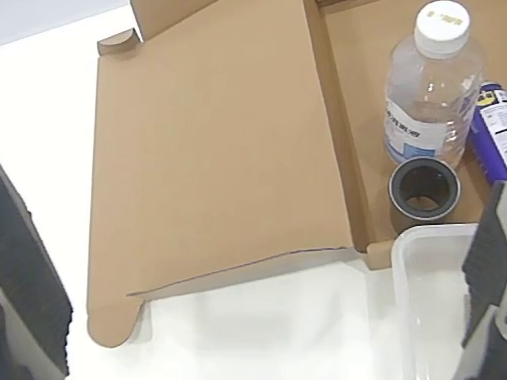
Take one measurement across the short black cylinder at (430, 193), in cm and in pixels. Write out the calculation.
True span ≈ 5.0 cm
Edge pixels: (394, 170), (454, 208)
Span in pixels = sqrt((454 - 394)^2 + (208 - 170)^2) = 71 px
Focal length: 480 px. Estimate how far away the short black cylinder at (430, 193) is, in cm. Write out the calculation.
Distance = focal length * true span / span in pixels = 480 * 5.0 / 71 = 33.8 cm
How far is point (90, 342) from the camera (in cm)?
45.0
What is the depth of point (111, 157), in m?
0.518
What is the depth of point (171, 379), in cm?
41.6
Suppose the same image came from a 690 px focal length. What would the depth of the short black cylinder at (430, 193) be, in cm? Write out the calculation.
Distance = focal length * true span / span in pixels = 690 * 5.0 / 71 = 48.6 cm
